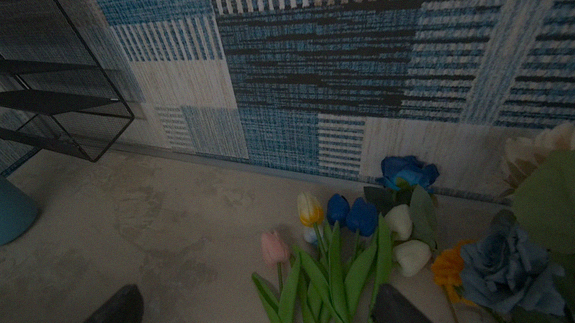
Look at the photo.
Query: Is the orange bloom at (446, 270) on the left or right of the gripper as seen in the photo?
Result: right
